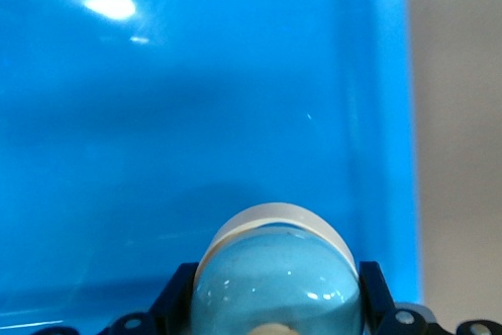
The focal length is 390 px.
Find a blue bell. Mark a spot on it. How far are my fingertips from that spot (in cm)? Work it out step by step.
Where the fingertips would meet: at (278, 277), depth ~ 16.4 cm
Blue bell: at (278, 306), depth ~ 11.6 cm
Ahead = object depth - fingertip depth = 11.6 - 16.4 = -4.8 cm
Right of the fingertips ~ 0.3 cm
Down from the fingertips ~ -0.9 cm
Straight-line distance = sqrt(ahead**2 + right**2 + down**2) = sqrt((-4.8)**2 + 0.3**2 + (-0.9)**2) = 4.9 cm
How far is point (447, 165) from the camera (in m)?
0.219
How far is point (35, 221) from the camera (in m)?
0.224
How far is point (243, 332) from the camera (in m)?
0.115
